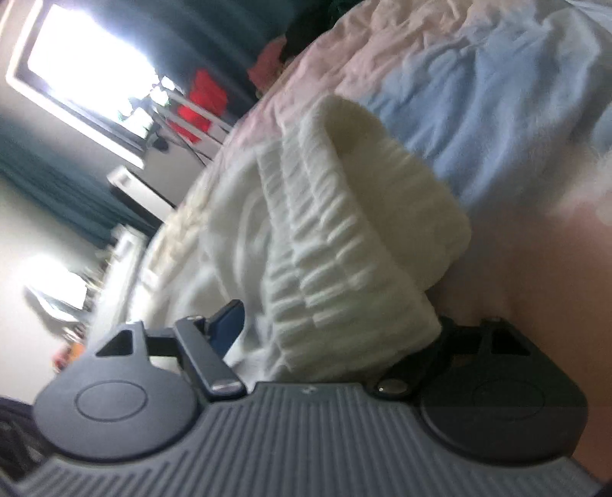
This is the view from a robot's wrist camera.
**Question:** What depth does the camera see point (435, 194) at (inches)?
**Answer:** 3.4 in.

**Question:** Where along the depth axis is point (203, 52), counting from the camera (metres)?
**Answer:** 1.192 m.

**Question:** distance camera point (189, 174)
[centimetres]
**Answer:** 175.0 cm.

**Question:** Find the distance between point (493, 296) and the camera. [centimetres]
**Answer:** 11.1 cm.

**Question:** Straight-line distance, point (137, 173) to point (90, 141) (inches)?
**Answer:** 18.2 in.

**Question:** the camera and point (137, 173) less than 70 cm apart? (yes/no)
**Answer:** No.

